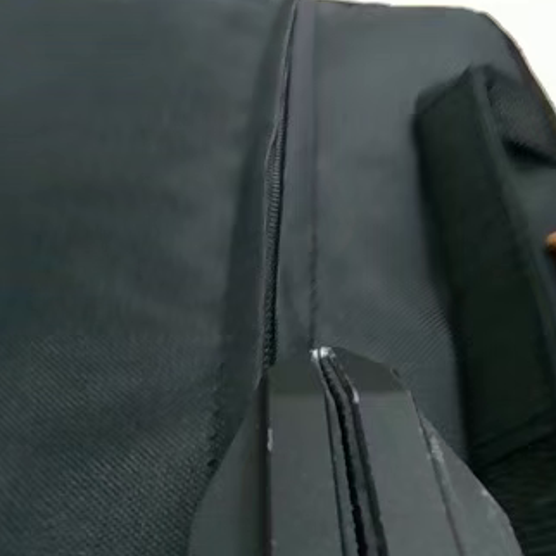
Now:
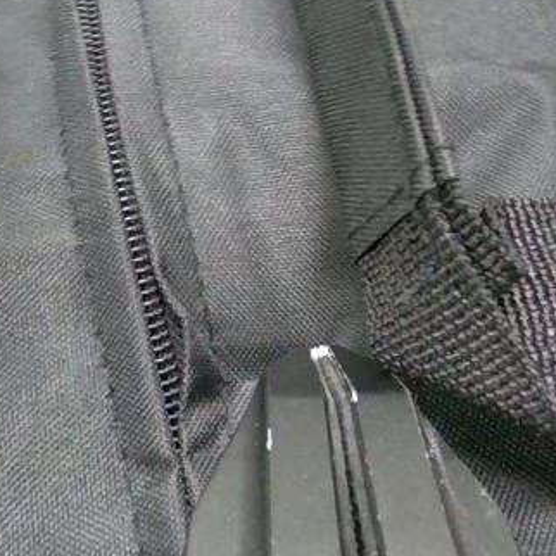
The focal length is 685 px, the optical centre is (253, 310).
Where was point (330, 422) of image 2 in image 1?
moved
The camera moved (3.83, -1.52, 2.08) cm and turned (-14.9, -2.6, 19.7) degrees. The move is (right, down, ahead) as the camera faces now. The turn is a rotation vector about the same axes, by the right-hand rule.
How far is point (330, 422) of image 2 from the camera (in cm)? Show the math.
In image 1: it moved, so can't triangulate
Depth by eye ~ 7.5 cm
